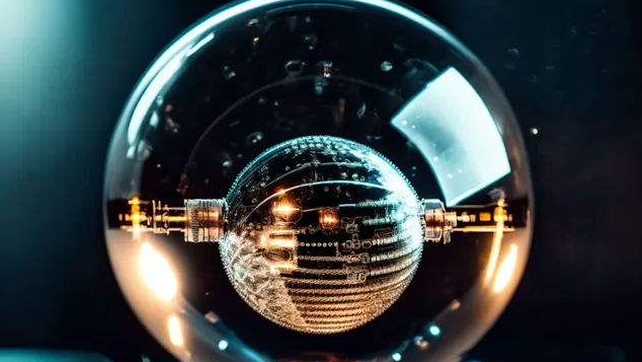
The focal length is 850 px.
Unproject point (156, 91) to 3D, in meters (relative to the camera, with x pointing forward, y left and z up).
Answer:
(0.50, 0.10, 0.05)

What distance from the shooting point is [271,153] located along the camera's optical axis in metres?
0.49

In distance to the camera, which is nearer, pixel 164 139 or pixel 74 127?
pixel 164 139

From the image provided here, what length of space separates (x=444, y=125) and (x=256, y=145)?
0.37ft

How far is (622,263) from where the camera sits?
2.60 ft

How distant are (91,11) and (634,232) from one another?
536 millimetres

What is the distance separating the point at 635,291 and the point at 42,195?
0.56 meters

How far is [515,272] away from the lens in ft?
1.68

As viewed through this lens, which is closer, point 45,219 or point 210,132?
point 210,132

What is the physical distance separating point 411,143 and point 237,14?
127 mm

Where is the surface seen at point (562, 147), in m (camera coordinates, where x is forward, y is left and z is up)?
(0.78, -0.22, 0.03)

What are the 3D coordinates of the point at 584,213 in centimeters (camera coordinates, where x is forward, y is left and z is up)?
(79, -24, -3)

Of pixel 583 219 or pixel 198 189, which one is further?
pixel 583 219

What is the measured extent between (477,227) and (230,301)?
0.16 metres

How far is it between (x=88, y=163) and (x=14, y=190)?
71mm

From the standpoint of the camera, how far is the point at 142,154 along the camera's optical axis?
0.50 metres

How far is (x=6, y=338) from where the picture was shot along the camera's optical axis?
2.56 feet

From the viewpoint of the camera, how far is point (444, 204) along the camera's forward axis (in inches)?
19.4

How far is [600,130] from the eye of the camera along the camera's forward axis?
0.78 meters

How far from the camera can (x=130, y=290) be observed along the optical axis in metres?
0.51

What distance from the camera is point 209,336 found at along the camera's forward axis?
0.51 metres
